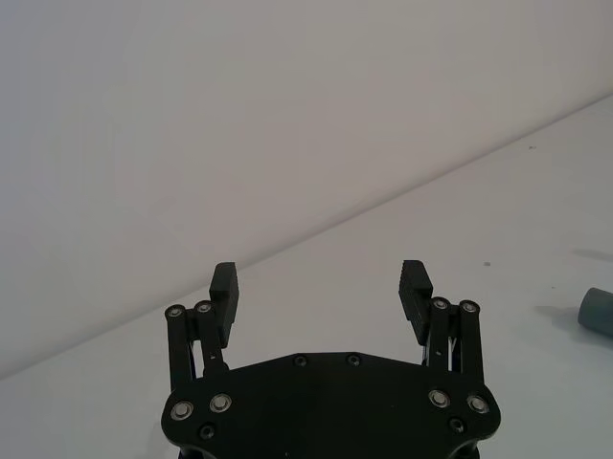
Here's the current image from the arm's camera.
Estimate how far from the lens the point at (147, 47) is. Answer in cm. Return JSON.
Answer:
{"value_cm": 28.5}
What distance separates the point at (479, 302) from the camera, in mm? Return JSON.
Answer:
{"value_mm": 285}
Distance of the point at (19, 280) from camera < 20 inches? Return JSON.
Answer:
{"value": true}
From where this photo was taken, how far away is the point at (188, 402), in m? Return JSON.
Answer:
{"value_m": 0.096}
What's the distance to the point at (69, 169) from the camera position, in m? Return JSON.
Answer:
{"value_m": 0.294}
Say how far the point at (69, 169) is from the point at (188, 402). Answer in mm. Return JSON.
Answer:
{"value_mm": 269}
